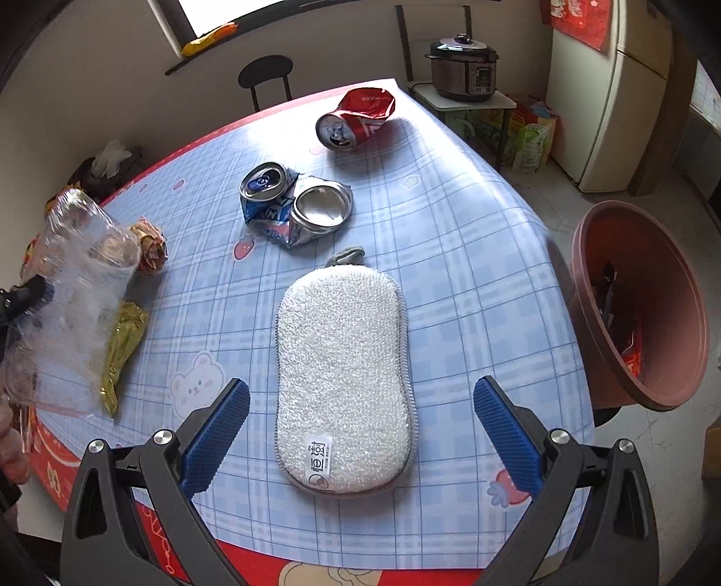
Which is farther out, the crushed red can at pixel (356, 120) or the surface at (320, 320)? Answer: the crushed red can at pixel (356, 120)
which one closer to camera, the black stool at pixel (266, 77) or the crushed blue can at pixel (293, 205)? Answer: the crushed blue can
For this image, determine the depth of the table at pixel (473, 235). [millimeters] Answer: 179 millimeters
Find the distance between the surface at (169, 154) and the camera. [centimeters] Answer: 105.6 centimeters
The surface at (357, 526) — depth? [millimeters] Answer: 131 millimeters
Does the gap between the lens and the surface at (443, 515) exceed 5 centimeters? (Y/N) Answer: Y
